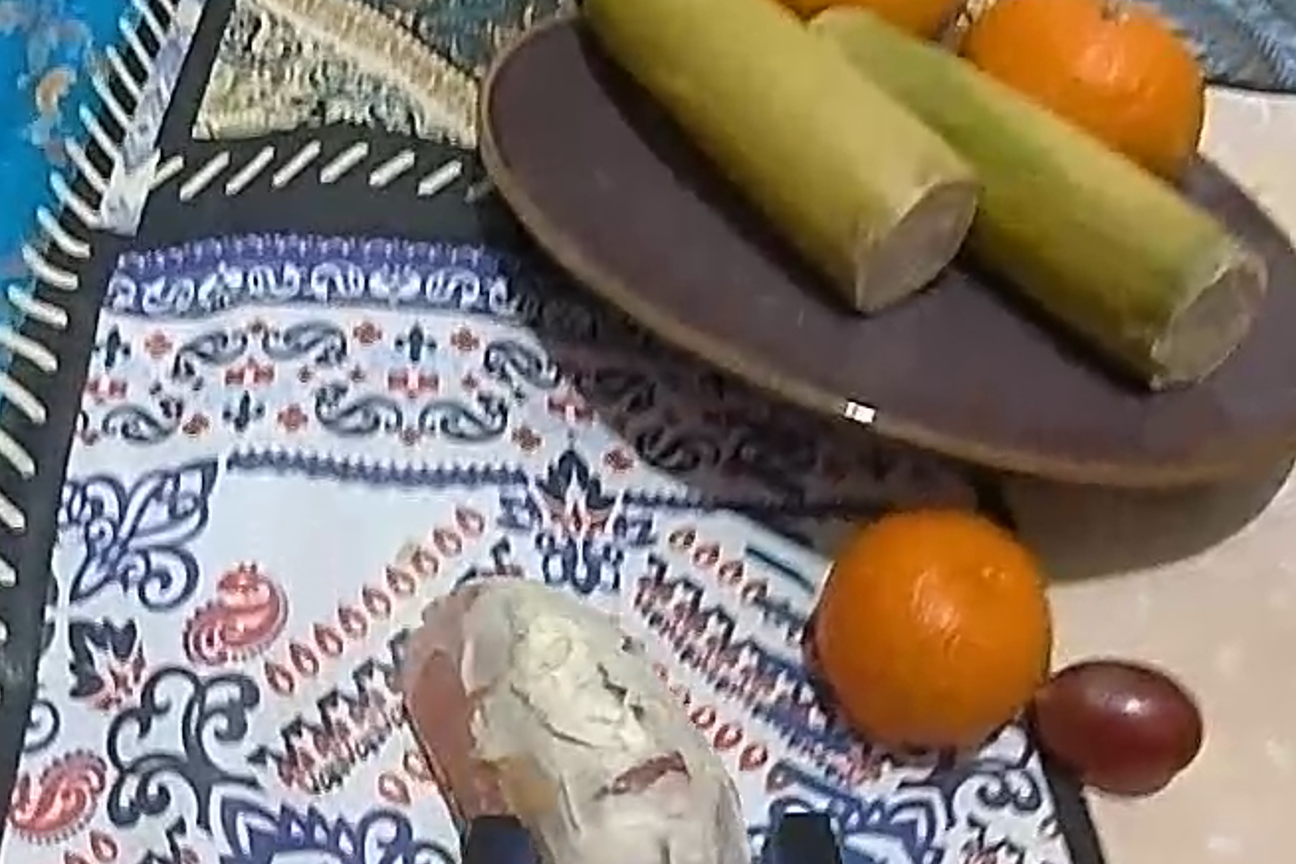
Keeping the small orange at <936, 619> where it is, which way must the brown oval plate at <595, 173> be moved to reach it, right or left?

right

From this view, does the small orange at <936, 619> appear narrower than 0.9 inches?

no

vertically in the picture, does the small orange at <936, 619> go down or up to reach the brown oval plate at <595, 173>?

up

